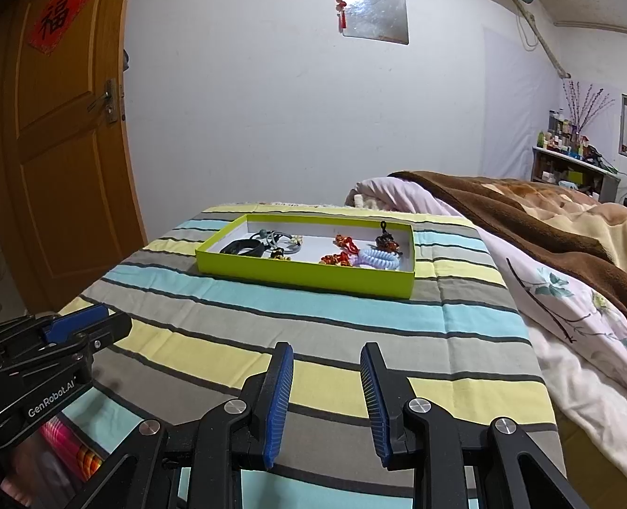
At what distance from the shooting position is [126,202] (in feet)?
3.169

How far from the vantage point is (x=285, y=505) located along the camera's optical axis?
11.8cm

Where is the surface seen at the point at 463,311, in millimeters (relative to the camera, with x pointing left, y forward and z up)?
(-158, 272, -58)

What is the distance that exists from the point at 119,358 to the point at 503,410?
1.138 ft

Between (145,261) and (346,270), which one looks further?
(145,261)

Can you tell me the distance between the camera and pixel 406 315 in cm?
27.9

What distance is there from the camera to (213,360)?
23.3 cm

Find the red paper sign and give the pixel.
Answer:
(58, 19)

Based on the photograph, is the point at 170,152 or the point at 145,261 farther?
the point at 170,152

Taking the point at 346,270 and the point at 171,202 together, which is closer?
the point at 346,270

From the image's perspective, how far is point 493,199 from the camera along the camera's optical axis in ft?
2.151

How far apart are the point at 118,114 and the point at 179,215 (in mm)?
664

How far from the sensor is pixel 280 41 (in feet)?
3.708

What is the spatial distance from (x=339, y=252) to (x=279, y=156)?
1.119 m

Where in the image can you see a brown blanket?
[575, 227]

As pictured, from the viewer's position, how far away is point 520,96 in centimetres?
151.8

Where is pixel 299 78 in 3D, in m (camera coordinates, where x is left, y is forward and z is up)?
(0.075, 1.239, 0.873)

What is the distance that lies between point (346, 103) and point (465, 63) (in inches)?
35.36

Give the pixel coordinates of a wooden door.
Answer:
[64,152]

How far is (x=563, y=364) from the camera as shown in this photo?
29.7cm
